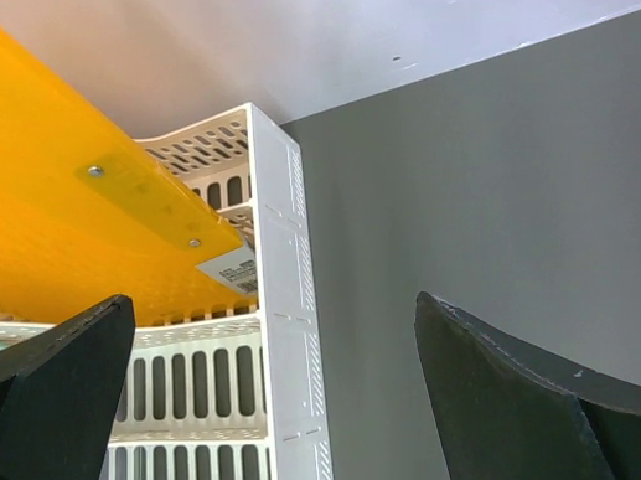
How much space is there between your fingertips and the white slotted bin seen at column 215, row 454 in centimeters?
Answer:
31.1 centimetres.
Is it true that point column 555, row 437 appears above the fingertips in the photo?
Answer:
No.
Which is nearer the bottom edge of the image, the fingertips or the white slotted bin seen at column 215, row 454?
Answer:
The white slotted bin seen at column 215, row 454.
